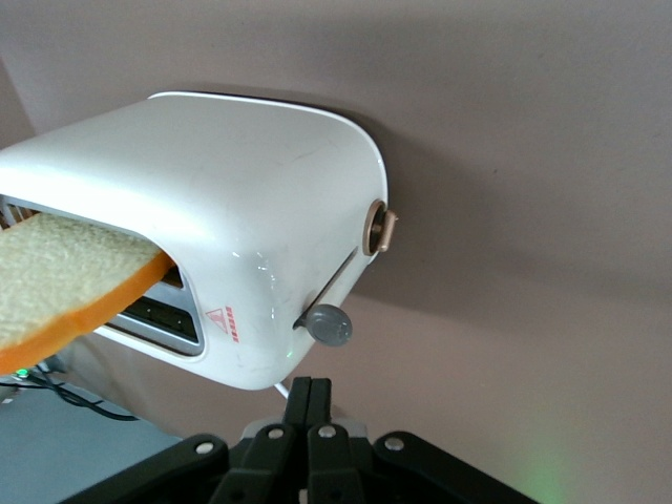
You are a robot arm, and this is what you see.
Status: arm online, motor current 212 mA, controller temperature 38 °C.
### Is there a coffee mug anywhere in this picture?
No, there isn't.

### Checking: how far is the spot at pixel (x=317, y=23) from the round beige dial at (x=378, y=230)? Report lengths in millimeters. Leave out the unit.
142

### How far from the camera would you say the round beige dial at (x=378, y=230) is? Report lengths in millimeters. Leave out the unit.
275

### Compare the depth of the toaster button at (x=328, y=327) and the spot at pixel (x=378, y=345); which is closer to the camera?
toaster button at (x=328, y=327)

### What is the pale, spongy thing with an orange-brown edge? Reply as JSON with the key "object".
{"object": "slice of bread"}

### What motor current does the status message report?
The reported motor current is 212 mA.

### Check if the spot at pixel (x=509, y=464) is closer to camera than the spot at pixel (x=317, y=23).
no

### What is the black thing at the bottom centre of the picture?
A robot gripper

